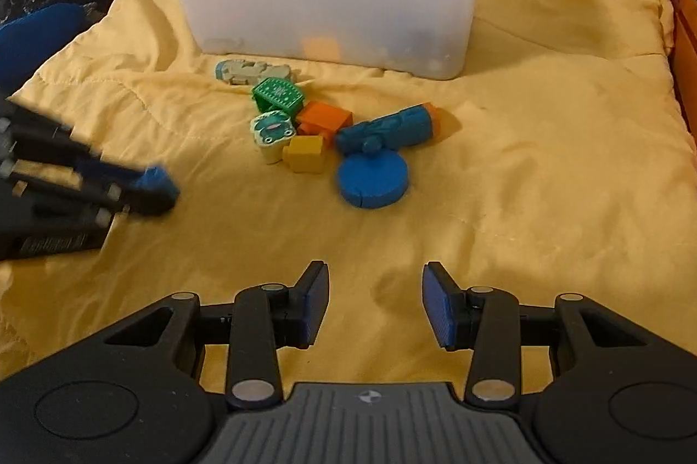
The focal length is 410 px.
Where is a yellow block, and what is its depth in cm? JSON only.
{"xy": [304, 154], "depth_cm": 22.4}
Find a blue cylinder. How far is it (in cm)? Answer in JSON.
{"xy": [387, 132], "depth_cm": 23.3}
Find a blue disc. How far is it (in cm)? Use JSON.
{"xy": [373, 177], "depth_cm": 21.9}
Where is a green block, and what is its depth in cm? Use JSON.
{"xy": [277, 95], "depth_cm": 25.1}
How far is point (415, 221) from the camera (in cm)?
20.9
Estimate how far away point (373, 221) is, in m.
0.210
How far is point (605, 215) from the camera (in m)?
0.204
